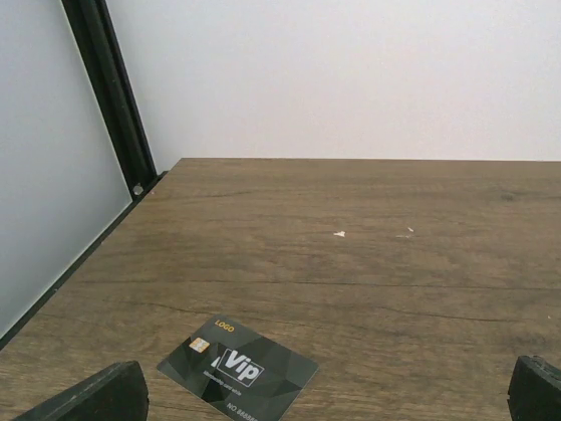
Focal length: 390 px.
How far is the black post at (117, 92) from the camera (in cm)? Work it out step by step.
Real size ≈ 3.9 cm
Endpoints: (96, 100), (130, 88)
Size in the image = √((130 − 96)² + (100 − 88)²) = 36 px
Distance from the camera = focal length × real size / size in the image = 390 × 3.9 / 36 = 42.2 cm
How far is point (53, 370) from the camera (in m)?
0.240
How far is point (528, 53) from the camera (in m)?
0.399
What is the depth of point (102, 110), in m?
0.441
